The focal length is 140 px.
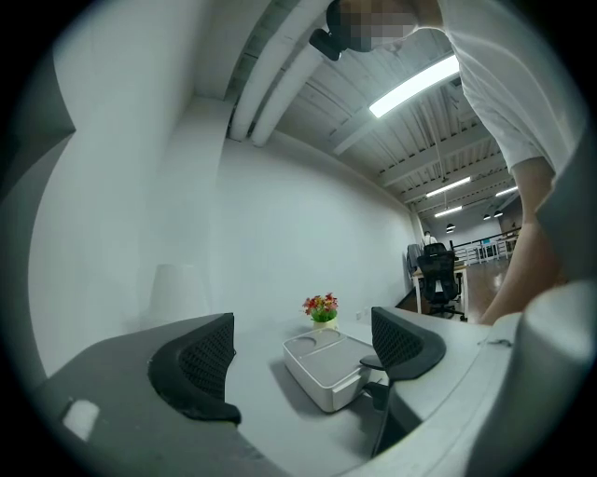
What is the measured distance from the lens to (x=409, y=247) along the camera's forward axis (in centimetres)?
289.2

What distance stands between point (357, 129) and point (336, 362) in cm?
217.6

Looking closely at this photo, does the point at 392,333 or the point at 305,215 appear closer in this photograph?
the point at 392,333

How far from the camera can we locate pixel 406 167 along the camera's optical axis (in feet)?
7.613

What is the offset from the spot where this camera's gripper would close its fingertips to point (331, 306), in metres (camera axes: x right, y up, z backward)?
(0.115, -0.232, -0.453)

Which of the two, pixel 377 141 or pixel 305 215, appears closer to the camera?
pixel 305 215

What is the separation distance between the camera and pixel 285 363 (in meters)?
0.372

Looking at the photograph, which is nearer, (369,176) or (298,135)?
(298,135)

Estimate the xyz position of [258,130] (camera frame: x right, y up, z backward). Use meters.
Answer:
(-0.420, 1.040, -1.112)

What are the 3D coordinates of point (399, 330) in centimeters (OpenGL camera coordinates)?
(4.7, -4.4, -5.3)

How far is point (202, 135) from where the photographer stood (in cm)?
75.6

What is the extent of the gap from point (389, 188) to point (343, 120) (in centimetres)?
239.3

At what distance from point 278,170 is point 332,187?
31.36 inches

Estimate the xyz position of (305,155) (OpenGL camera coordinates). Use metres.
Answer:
(0.034, 1.101, -1.664)

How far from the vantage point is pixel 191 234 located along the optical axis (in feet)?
2.106

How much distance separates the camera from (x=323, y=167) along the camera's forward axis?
71.37 inches

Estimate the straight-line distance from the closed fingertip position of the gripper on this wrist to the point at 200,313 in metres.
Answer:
0.443

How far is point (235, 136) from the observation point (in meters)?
1.096

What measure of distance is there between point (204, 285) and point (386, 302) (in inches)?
100.26

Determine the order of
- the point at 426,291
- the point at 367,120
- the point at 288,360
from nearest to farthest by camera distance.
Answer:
the point at 288,360
the point at 367,120
the point at 426,291

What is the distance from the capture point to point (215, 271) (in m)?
0.859

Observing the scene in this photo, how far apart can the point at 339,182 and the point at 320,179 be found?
0.398 m

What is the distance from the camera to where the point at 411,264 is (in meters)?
2.826

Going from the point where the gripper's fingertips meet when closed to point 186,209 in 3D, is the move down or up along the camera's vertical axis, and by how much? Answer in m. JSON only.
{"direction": "up", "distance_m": 0.224}

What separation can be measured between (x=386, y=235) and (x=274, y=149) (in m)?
2.442

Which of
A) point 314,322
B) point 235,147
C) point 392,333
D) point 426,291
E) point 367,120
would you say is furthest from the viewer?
point 426,291

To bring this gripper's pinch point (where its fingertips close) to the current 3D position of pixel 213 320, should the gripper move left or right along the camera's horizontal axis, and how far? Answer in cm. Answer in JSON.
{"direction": "left", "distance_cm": 5.8}
